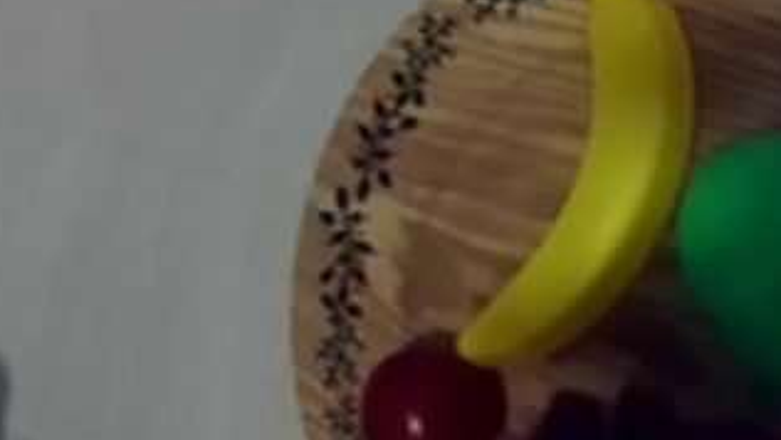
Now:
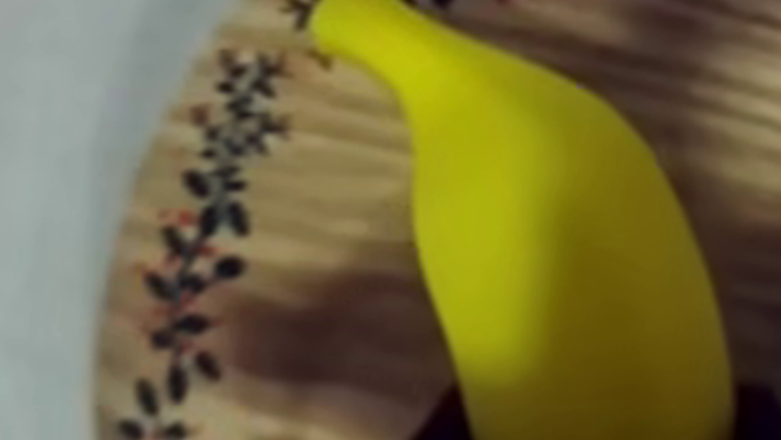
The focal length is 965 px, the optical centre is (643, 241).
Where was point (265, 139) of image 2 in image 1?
[441, 57]
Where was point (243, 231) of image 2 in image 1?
[420, 104]
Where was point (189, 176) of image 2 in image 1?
[395, 74]
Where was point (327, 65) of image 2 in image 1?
[479, 23]
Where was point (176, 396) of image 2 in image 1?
[361, 197]
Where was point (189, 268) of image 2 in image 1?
[385, 123]
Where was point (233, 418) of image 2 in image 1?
[393, 209]
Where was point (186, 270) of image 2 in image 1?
[383, 124]
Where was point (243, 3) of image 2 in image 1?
out of view
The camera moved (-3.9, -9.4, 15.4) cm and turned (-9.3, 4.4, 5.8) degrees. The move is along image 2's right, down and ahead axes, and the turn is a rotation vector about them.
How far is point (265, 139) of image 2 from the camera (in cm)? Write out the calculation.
Match in image 1: (441, 57)
Lens distortion: too large to triangulate
Estimated depth: about 17.3 cm
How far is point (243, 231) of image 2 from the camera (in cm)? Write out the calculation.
Match in image 1: (420, 104)
Lens distortion: too large to triangulate
Estimated depth: about 17.7 cm
